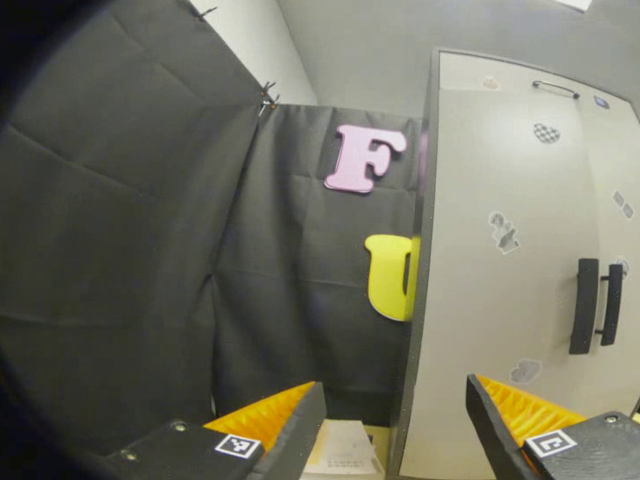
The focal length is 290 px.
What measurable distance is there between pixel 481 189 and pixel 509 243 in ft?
0.361

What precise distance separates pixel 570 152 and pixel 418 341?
494mm

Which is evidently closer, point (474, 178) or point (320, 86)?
point (474, 178)

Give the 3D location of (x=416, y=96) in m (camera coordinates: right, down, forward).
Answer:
(0.782, -1.476, 2.102)

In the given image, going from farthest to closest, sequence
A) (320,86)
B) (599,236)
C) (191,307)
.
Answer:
(320,86), (191,307), (599,236)

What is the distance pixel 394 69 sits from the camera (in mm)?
1822

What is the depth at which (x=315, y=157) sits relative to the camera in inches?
44.25

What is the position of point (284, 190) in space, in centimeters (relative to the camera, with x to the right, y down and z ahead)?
(-14.1, -21.5, 106.9)

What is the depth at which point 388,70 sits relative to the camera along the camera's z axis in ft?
6.088

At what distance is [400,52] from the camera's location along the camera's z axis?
1602mm

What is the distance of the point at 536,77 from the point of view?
15.90 inches

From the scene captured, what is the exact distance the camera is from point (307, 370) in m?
0.860

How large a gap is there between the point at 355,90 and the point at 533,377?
2.631m

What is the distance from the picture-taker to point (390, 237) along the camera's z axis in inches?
38.30

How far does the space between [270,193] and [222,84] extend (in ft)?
1.851

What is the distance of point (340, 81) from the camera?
7.003 ft

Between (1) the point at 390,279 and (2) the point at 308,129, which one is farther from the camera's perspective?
(2) the point at 308,129

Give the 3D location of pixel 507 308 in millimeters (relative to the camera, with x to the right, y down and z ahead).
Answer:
(279, 122, 344)

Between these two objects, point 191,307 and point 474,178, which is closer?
point 474,178

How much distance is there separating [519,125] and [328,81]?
2245 millimetres

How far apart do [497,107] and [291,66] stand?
6.040ft

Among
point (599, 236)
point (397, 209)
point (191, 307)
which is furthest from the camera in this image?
point (397, 209)

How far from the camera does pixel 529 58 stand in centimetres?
117.2
